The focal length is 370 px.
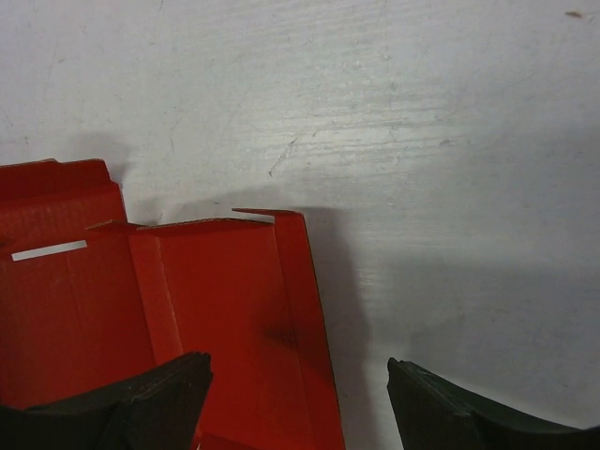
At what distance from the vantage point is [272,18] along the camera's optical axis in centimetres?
15.2

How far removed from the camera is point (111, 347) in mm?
200

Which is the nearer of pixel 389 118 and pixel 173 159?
pixel 389 118

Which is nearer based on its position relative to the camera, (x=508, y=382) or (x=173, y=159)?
(x=508, y=382)

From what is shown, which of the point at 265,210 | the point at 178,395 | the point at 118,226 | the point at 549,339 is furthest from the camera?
the point at 118,226

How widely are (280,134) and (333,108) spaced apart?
2.5 centimetres

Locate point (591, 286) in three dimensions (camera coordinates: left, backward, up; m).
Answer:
(-0.100, -0.125, -0.021)

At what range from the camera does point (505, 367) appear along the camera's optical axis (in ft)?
0.459

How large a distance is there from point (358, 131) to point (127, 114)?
12.2cm

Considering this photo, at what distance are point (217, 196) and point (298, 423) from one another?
0.388 feet

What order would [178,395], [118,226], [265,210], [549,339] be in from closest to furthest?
[178,395] < [549,339] < [265,210] < [118,226]

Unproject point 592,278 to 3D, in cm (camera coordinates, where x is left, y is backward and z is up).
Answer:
(-10.0, -12.4, -1.9)

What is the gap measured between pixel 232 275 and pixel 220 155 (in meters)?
0.058

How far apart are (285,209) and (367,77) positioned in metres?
0.064

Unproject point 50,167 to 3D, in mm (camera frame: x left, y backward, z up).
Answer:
(122, -180, 28)

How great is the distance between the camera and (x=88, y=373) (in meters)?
0.193

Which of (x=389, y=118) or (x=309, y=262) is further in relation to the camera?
(x=309, y=262)

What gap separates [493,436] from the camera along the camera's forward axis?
0.073 metres

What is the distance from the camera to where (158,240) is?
19.5 centimetres

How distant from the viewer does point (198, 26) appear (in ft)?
0.544

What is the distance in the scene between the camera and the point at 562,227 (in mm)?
125

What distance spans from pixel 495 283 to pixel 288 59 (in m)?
0.120

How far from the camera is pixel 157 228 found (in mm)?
189
